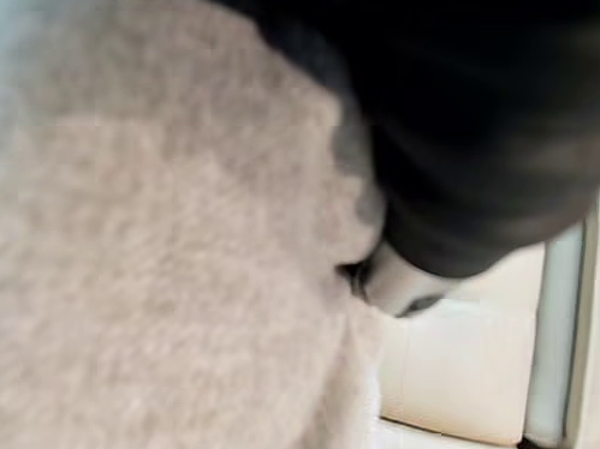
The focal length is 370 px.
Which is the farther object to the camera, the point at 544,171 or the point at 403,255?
the point at 403,255

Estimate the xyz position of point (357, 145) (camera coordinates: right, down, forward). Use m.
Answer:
(0.011, -0.015, 0.074)

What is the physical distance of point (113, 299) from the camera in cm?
7.1

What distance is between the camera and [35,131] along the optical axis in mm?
66

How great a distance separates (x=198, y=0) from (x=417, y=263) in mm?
61

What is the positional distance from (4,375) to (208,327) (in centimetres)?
3.2

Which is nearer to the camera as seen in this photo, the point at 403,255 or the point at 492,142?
the point at 492,142

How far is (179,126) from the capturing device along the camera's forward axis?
7.1 cm

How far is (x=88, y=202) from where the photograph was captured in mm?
69

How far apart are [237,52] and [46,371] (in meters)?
0.064

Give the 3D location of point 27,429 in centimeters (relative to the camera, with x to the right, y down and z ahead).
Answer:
(-4.6, 3.4, 6.6)

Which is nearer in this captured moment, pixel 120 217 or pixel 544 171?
pixel 544 171

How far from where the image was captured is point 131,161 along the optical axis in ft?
0.229

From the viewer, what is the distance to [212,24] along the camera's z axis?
67 mm

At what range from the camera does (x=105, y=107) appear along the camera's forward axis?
6.8cm

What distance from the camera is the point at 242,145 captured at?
0.240ft

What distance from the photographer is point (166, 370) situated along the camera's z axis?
0.076 m

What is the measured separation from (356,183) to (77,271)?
53 mm

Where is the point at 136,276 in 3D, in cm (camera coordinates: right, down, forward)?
(-3.0, 1.0, 7.2)
